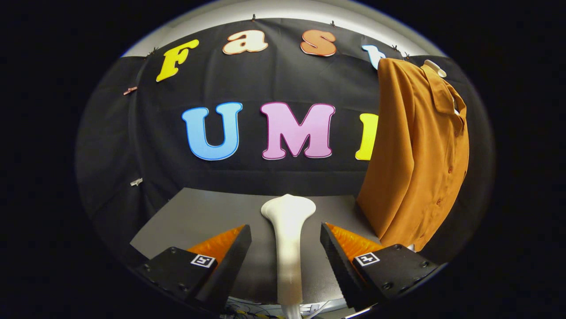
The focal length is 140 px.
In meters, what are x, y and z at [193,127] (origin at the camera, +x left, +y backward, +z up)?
(0.477, -0.614, 0.225)

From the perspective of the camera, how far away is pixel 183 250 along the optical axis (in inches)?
2.51

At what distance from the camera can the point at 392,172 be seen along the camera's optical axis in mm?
192

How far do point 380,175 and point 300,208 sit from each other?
172 mm

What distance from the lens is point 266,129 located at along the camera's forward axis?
0.68 meters

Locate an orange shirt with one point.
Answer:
[415,155]

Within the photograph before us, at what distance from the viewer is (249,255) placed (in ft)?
0.67

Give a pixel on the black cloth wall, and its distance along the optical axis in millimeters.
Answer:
(265,177), 771 millimeters

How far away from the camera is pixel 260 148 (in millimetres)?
711

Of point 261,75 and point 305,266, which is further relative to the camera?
point 261,75

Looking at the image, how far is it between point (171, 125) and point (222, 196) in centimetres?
61.4

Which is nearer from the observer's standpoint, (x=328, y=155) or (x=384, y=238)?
(x=384, y=238)

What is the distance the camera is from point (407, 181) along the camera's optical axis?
0.17 metres

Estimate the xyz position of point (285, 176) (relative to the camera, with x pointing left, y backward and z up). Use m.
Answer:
(0.003, -0.779, -0.068)

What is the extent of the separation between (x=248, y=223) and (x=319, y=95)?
695 mm

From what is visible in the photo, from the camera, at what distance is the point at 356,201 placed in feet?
1.10

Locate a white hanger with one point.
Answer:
(435, 67)

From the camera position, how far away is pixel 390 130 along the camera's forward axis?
186 mm

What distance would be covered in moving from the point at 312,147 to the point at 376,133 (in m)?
0.50

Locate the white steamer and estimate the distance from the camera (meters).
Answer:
(288, 247), 0.191 meters

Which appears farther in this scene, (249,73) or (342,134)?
(342,134)
